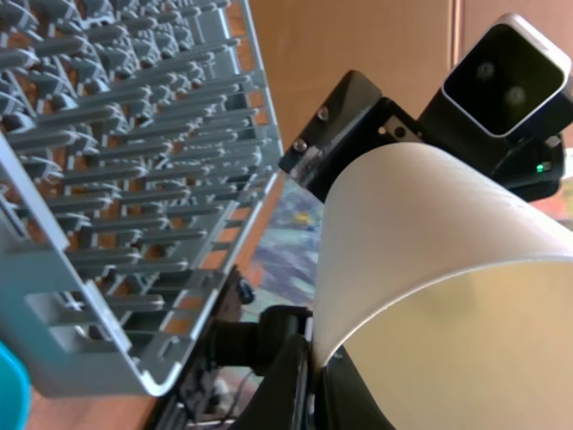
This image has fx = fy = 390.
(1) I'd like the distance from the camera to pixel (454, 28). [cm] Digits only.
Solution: 73.8
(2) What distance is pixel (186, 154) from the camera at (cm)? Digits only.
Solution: 52.9
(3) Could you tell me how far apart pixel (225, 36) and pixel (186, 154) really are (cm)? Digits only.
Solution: 20.0
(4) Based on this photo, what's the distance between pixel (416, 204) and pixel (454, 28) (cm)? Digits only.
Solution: 80.2
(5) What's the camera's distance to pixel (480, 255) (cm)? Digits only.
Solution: 6.7
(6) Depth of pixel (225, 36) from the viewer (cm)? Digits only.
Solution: 58.8
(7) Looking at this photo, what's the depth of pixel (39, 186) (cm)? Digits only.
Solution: 34.5
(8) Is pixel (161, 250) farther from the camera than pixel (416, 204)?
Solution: yes
